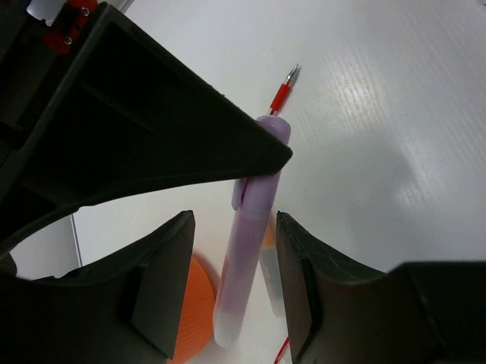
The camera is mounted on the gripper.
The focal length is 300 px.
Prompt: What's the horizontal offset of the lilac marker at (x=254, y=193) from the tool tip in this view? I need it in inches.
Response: right: 0.4 in

